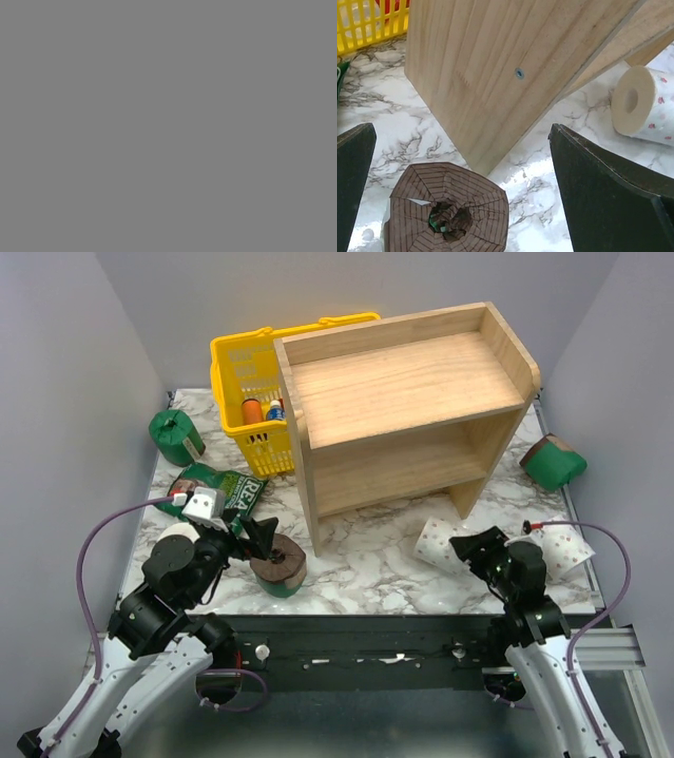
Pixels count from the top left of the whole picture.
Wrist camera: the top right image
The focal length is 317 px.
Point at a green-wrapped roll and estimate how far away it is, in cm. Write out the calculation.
Location: (476, 204)
Endpoints: (384, 221), (508, 221)
Apparent size = 508 - 384 = 124 px
True size: about 11.0 cm
Depth = focal length * true size / apparent size = 317 * 11.0 / 124 = 28.1 cm
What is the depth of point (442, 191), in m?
0.290
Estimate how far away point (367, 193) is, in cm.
37.6
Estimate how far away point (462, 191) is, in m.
0.294
